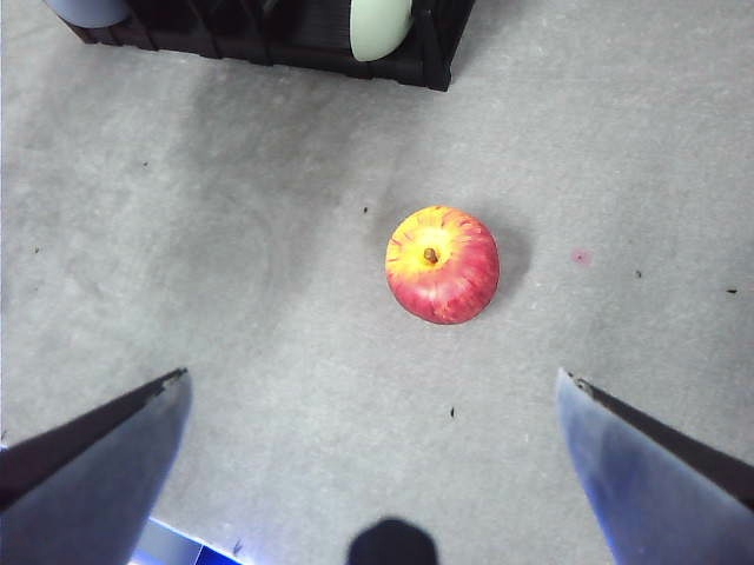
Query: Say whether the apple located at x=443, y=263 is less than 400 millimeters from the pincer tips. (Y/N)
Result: Y
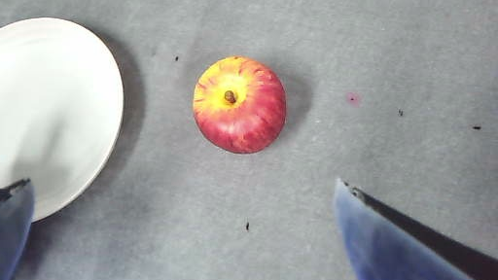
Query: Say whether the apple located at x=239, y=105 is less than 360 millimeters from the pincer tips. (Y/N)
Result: Y
